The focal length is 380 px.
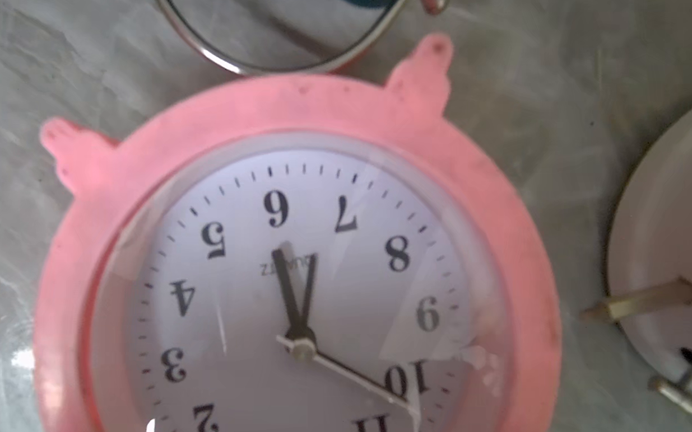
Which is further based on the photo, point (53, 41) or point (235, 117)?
point (53, 41)

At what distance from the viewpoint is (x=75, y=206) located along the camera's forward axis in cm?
6.3

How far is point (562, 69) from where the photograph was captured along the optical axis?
12.4 centimetres

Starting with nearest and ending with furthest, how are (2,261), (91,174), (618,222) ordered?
1. (91,174)
2. (2,261)
3. (618,222)

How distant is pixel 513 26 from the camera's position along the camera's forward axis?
0.121 metres

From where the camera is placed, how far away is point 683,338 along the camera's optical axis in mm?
109

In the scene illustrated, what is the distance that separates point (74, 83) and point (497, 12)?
0.121 m

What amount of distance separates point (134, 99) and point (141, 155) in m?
0.048

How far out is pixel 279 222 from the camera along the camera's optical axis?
0.078 metres

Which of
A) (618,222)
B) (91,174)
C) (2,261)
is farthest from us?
(618,222)

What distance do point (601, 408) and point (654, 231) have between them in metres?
0.056

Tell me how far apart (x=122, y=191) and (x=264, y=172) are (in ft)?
0.089

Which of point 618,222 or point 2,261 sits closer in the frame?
point 2,261

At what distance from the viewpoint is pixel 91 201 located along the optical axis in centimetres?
6.4

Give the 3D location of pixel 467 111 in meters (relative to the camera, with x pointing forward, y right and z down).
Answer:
(0.119, 0.034, -0.027)

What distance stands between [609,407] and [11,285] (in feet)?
0.617

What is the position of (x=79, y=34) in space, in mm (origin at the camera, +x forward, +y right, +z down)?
(100, -75, -47)

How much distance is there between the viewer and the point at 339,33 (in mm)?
113

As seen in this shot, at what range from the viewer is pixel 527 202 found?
12.3 cm

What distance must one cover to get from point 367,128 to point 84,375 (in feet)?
0.228

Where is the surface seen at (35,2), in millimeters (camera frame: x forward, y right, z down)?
(98, -86, -55)

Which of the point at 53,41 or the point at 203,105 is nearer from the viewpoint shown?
the point at 203,105

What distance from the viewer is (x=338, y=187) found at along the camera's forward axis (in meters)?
0.078
